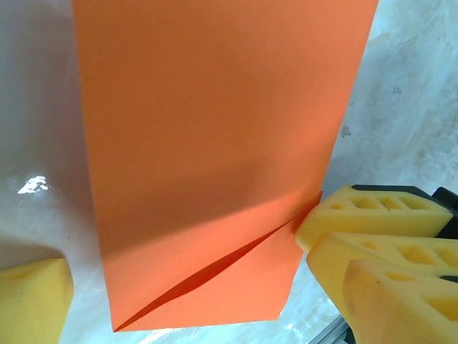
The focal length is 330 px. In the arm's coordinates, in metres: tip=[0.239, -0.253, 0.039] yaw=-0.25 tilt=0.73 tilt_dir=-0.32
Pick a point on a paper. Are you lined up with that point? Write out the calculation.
Paper: at (211, 117)
Where the gripper would land if it went straight down: (165, 235)
Gap right in the picture: about 0.020 m
Gap up in the picture: about 0.036 m
Picture right, in the arm's axes = (cos(yaw), sin(yaw)) = (cos(-0.25), sin(-0.25)) = (0.969, -0.247)
Picture up, in the arm's axes = (-sin(yaw), cos(yaw)) = (0.247, 0.969)
Move = gap right * picture right + gap up * picture up = 0.020 * (0.969, -0.247) + 0.036 * (0.247, 0.969) = (0.028, 0.030) m
Goal = tip + move = (0.239, -0.253) + (0.028, 0.030) = (0.267, -0.223) m
Distance to move = sqrt(0.028^2 + 0.030^2) = 0.041 m
Lined up (within 0.02 m)? 0.041 >= 0.02, so no
